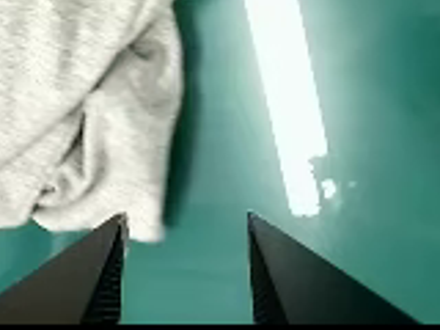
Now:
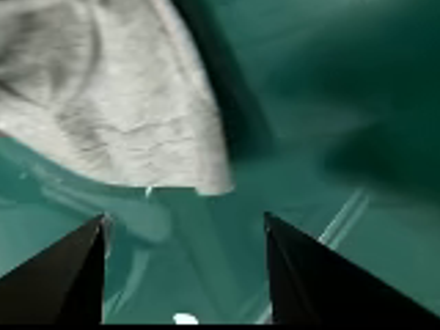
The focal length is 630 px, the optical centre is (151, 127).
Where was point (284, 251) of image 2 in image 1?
on the gripper
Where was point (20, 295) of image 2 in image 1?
on the gripper
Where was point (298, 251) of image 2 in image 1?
on the gripper
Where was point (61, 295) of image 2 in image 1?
on the gripper
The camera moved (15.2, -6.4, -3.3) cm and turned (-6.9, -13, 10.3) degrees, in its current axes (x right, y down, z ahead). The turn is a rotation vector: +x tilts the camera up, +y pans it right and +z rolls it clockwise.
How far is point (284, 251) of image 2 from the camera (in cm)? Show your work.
Same point in image 1: it moves with the camera, so can't triangulate
Depth by eye ~ 16.6 cm
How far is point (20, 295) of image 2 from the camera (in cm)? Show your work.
Same point in image 1: it moves with the camera, so can't triangulate
Depth by eye ~ 13.9 cm
